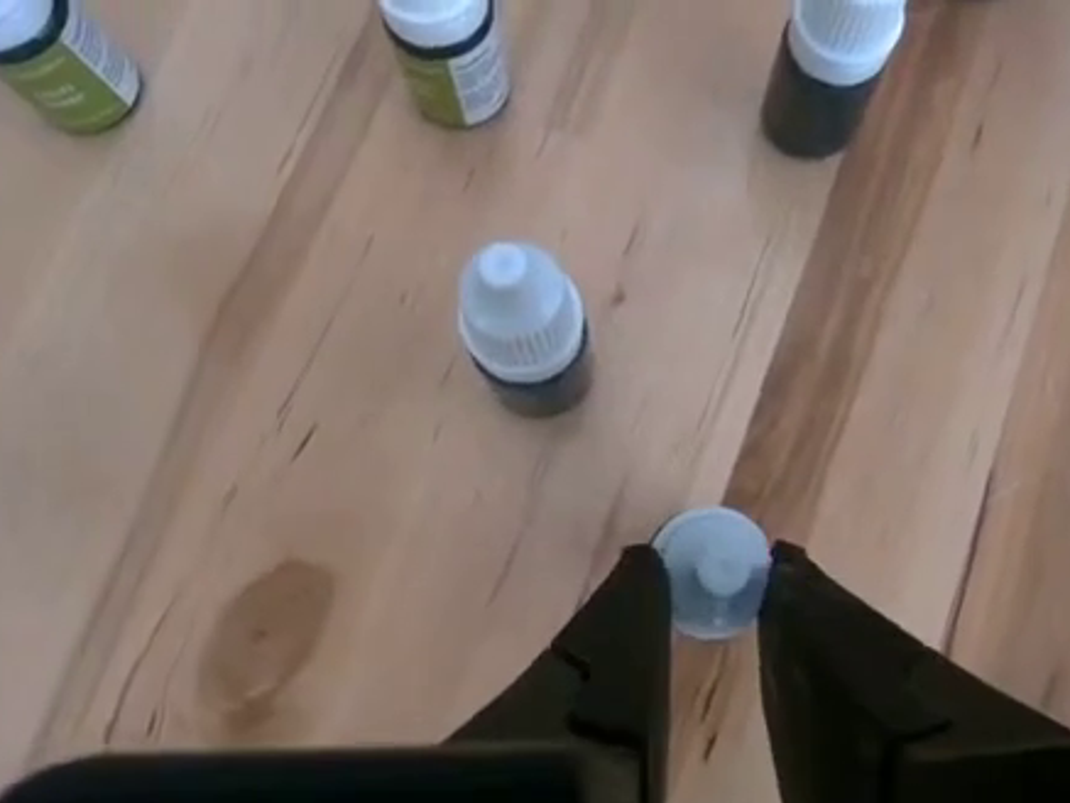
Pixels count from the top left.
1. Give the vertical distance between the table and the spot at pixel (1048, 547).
roughly 0.0 centimeters
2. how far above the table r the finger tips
roughly 3.0 centimeters
